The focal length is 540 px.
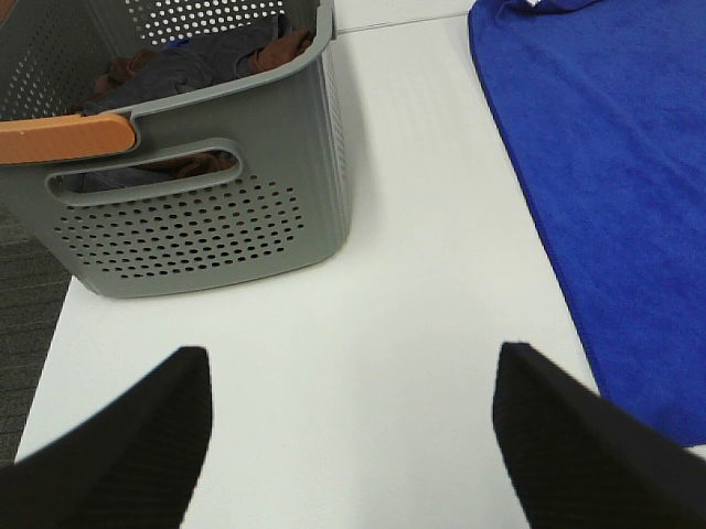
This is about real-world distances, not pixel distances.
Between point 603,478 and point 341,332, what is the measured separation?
0.342 metres

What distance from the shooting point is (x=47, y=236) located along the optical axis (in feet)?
1.274

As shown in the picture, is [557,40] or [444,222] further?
[557,40]

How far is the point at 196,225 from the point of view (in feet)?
1.264

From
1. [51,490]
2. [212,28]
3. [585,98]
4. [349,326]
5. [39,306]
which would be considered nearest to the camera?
[51,490]

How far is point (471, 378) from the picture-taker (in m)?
0.378

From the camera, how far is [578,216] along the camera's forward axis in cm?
45.8

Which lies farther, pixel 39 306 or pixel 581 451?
pixel 39 306

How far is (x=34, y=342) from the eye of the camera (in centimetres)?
129.7

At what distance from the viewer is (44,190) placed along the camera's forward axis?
0.346m

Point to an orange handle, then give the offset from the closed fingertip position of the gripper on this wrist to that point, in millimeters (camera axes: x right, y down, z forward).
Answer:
(66, 137), offset (-157, -89, 183)

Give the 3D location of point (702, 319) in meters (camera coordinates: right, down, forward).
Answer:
(0.246, 0.055, 0.386)

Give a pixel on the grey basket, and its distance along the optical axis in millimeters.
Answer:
(189, 220), 381 millimeters

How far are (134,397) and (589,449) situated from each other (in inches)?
2.85

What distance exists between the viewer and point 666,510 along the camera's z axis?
61 mm

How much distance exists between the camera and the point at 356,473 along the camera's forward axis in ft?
1.138

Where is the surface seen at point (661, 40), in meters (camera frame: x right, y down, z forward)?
(0.339, -0.219, 0.600)

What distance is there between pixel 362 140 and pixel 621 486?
500mm

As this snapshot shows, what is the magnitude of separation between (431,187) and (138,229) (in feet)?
0.837
